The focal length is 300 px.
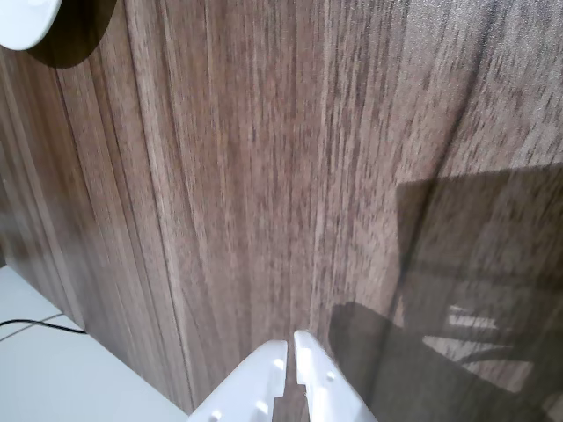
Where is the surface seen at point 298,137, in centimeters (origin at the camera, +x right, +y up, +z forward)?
(1.6, 3.6, 11.7)

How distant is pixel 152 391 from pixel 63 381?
0.342ft

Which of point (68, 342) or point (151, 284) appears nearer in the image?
point (151, 284)

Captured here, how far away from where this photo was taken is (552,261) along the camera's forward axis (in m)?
0.084

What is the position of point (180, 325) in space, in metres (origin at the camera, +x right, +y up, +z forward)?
(-0.057, -0.071, 0.228)

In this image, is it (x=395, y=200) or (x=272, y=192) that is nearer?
(x=395, y=200)

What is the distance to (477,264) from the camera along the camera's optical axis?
0.313 feet

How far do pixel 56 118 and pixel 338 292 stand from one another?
0.778 ft

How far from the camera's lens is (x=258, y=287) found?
16.1 centimetres

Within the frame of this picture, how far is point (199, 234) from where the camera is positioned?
0.175m

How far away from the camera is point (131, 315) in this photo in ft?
0.906

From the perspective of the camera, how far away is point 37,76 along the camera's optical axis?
22.5 cm

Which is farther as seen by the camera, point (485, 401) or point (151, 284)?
point (151, 284)

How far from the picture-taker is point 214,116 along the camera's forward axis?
138 mm

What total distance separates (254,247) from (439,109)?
3.72 inches

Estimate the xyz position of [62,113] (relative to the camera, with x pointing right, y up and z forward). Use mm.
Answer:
(-140, 84, 221)

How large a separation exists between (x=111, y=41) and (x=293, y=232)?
0.140 m

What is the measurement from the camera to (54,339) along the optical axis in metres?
0.378

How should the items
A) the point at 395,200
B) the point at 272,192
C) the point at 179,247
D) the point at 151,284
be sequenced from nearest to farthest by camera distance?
1. the point at 395,200
2. the point at 272,192
3. the point at 179,247
4. the point at 151,284

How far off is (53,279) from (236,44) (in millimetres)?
392

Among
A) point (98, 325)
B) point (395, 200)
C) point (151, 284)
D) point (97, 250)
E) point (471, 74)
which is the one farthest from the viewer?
point (98, 325)

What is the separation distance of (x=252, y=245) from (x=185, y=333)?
0.115 metres

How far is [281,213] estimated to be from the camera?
13.5cm
